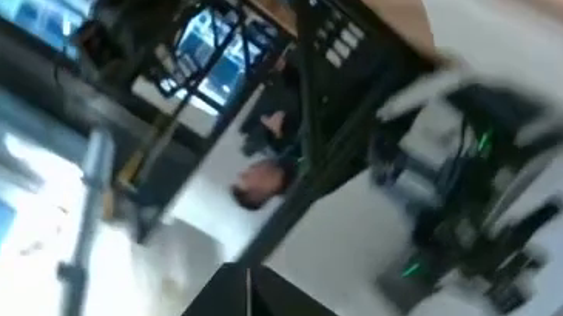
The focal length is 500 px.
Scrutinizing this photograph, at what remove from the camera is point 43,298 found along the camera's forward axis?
9.782 feet

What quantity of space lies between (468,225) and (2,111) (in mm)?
4659

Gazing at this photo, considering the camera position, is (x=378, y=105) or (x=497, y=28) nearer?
(x=497, y=28)

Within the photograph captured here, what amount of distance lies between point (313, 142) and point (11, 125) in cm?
434.5

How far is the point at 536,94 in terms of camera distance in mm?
519

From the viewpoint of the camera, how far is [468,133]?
36.66 inches

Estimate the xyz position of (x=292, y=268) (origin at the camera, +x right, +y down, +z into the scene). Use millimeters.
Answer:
(93, 1053, 4759)

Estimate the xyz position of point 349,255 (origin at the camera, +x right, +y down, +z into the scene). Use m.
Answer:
(0.629, 0.927, 4.853)

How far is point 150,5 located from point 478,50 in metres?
0.322

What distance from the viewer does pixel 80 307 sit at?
9.560ft

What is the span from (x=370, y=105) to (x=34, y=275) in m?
3.083

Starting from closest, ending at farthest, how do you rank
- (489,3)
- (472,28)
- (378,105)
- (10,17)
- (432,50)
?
(489,3) → (472,28) → (432,50) → (378,105) → (10,17)

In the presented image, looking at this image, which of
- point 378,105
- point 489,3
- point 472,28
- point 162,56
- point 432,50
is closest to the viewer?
point 489,3

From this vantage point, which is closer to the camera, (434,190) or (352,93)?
(352,93)

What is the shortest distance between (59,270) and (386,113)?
113.05 inches

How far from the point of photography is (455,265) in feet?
2.931

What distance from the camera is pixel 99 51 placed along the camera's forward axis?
1.820 ft

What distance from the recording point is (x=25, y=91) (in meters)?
4.586

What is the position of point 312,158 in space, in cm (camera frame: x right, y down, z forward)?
(4.6, 0.1, 80.9)

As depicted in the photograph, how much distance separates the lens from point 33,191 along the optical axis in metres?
3.780

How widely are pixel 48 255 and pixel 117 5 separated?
10.880ft

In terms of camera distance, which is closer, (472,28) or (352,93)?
(472,28)

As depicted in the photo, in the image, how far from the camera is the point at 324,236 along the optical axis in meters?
4.735
